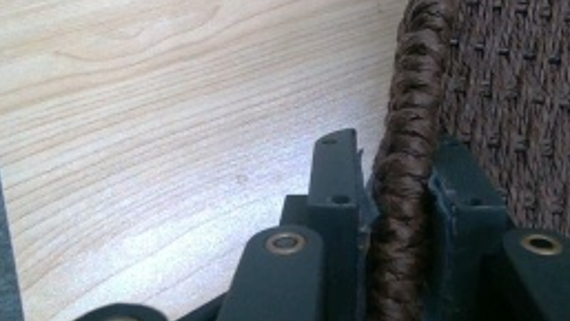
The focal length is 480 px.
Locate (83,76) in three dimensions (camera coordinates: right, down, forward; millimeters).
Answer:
(-89, -37, 232)

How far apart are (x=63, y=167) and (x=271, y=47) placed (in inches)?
4.08

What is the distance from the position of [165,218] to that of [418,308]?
0.139 metres

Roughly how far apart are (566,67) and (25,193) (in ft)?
0.791

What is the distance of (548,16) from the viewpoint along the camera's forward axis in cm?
21.4

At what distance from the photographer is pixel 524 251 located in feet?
0.240

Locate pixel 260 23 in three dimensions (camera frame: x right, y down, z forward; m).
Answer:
(-0.010, -0.065, 0.234)

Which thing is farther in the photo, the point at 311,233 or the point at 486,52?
the point at 486,52

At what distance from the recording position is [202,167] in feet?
0.695

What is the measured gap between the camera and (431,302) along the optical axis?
0.088 metres

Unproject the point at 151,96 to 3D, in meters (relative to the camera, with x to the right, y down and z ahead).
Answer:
(-0.058, -0.028, 0.225)

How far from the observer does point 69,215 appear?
0.689 feet

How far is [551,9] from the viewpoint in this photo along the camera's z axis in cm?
21.5

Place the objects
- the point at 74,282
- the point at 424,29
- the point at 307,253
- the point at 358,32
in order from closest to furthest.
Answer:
the point at 307,253 → the point at 424,29 → the point at 74,282 → the point at 358,32

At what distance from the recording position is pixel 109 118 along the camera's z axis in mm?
224

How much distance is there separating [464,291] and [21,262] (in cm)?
18.5

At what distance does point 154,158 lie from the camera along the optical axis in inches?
8.47

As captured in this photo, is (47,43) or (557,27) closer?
(557,27)

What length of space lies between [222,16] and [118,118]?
0.067 m

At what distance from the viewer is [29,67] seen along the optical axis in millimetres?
237

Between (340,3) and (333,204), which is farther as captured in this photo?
(340,3)

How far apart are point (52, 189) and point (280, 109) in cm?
10.1

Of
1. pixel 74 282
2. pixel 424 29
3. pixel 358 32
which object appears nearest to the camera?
pixel 424 29
